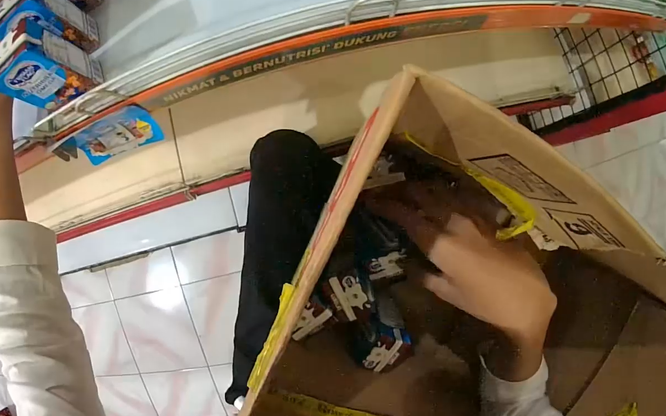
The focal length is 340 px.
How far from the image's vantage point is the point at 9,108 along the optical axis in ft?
0.654

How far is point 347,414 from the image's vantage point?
0.778ft

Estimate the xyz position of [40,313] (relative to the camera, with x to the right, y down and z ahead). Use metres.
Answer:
(-0.241, 0.089, 0.197)

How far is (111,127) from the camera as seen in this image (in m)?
0.284

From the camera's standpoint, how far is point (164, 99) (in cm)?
28.0

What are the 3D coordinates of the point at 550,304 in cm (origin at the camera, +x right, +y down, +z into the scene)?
(15.8, 6.7, 20.2)

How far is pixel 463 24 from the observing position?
0.280 m

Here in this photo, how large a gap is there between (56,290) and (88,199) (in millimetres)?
491

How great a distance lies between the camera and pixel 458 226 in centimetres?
21.4

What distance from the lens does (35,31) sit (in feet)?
0.510

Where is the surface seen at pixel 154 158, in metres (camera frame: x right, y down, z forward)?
(-0.350, -0.100, 0.602)

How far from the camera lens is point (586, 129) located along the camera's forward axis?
2.574ft

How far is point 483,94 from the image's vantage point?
63.5 cm
